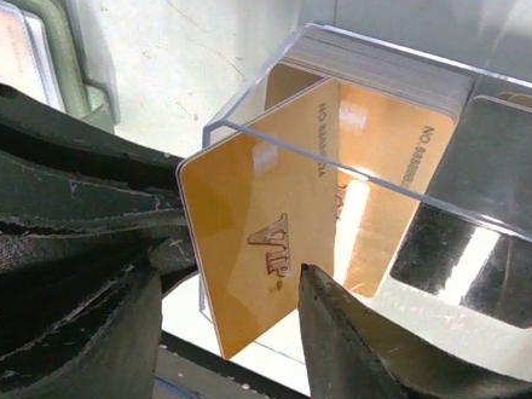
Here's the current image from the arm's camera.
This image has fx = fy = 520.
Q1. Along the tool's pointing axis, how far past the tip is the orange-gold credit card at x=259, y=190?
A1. 1.0 centimeters

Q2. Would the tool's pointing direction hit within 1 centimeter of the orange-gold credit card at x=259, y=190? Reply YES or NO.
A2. NO

